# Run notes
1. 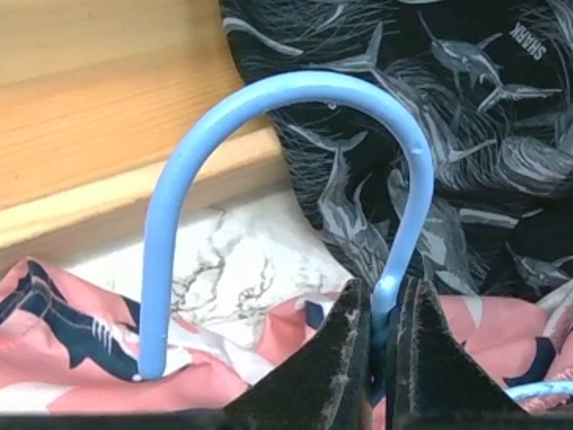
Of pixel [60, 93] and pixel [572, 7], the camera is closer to pixel [572, 7].
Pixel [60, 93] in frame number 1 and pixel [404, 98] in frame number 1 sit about 179mm from each other.
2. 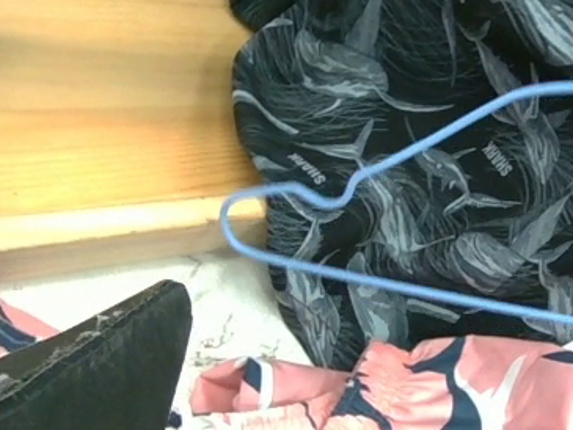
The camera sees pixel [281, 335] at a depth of 416mm.
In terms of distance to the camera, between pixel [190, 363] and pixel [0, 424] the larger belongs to pixel [190, 363].
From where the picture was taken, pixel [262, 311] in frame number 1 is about 374mm away.
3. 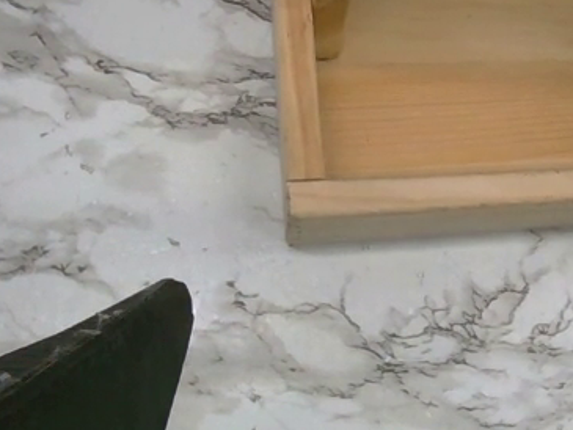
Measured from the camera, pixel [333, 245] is 334mm away.
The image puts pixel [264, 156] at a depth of 346mm.
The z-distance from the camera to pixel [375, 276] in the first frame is 389mm.
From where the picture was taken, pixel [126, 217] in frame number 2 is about 349mm away.
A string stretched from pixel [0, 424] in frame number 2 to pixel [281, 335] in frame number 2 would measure 332mm.
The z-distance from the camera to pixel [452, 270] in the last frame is 332mm.
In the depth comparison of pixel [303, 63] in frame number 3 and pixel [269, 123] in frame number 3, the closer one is pixel [303, 63] in frame number 3.
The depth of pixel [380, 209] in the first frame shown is 383mm.
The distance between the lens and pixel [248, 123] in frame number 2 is 405mm.
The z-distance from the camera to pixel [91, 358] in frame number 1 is 318mm.
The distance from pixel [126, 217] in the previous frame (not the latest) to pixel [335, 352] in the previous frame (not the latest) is 147mm.
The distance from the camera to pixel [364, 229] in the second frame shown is 407mm.
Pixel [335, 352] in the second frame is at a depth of 412mm.
